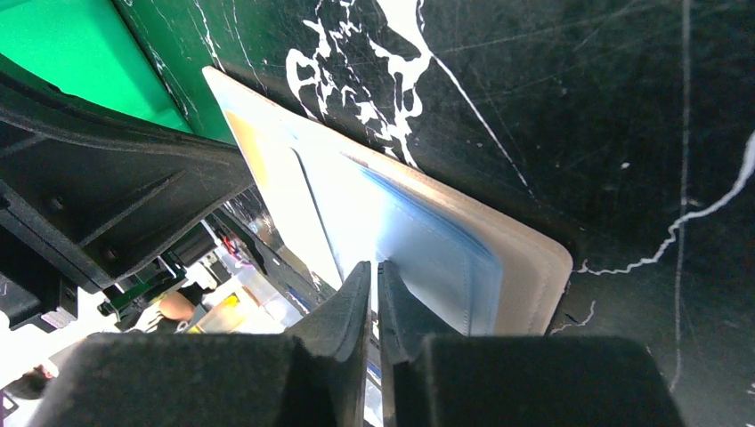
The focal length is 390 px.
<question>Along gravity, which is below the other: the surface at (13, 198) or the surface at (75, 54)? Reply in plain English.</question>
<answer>Of the surface at (13, 198) and the surface at (75, 54), the surface at (75, 54) is lower.</answer>
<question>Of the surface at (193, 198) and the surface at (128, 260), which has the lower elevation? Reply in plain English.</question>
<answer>The one that's lower is the surface at (193, 198).</answer>
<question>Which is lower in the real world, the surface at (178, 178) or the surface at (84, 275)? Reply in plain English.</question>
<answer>Of the surface at (178, 178) and the surface at (84, 275), the surface at (178, 178) is lower.</answer>
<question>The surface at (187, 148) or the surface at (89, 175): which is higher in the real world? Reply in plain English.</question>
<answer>The one that's higher is the surface at (89, 175).</answer>
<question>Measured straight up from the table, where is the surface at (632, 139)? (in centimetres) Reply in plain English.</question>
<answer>Measured up from the table, the surface at (632, 139) is at 0.0 cm.</answer>
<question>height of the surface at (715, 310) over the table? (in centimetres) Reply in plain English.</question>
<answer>Relative to the table, the height of the surface at (715, 310) is 0.0 cm.</answer>
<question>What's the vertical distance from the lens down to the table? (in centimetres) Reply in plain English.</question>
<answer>The camera is 5.6 cm above the table.</answer>
